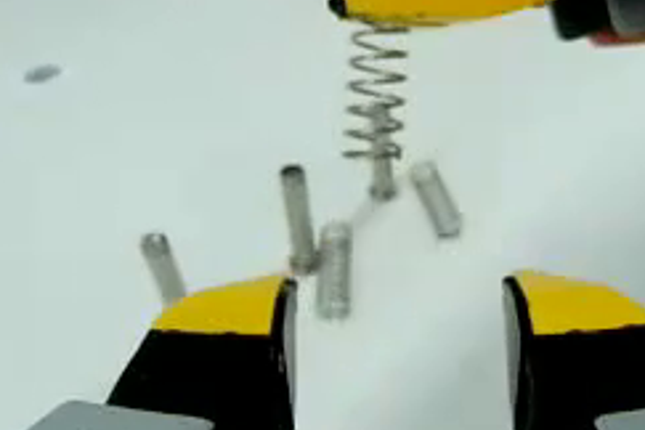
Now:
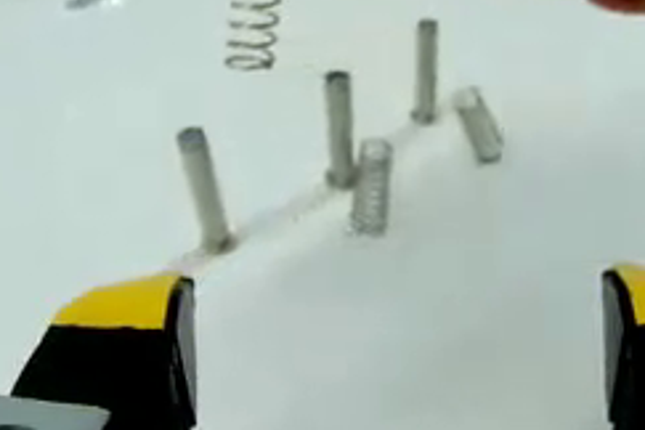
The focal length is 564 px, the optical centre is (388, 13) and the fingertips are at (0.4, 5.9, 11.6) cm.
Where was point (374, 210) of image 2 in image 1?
[337, 293]
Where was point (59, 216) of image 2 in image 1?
[35, 307]
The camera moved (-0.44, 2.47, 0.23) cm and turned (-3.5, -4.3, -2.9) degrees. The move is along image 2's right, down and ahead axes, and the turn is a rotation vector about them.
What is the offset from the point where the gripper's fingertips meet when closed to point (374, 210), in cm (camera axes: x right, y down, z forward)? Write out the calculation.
Match in image 1: (337, 293)
Lens distortion: too large to triangulate
Depth ≈ 23.7 cm
Right of the camera ≈ -0.6 cm
Down from the camera ≈ 8.6 cm
Offset = (right, down, depth) - fingertips = (-0.6, 8.6, 23.7) - (0.4, 5.9, 11.6) = (-1.0, 2.7, 12.1) cm
Between the fingers? no
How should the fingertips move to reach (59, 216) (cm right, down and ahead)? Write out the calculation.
Match in image 1: (35, 307)
Lens distortion: too large to triangulate
Depth ≈ 22.5 cm
Right of the camera ≈ -15.8 cm
Down from the camera ≈ 9.7 cm
Offset = (right, down, depth) - fingertips = (-15.8, 9.7, 22.5) - (0.4, 5.9, 11.6) = (-16.2, 3.8, 10.9) cm
Between the fingers? no
